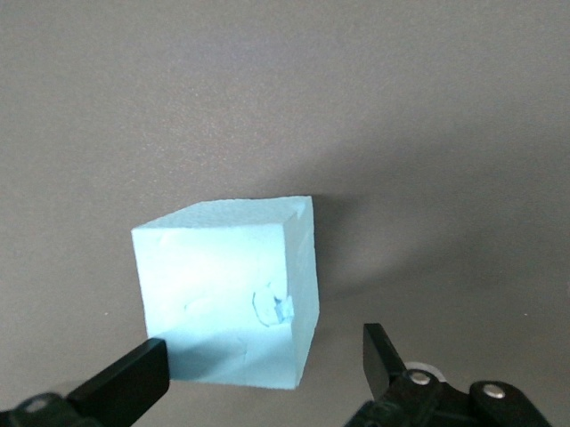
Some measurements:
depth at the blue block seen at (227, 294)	12.1 centimetres
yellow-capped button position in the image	can't see any yellow-capped button
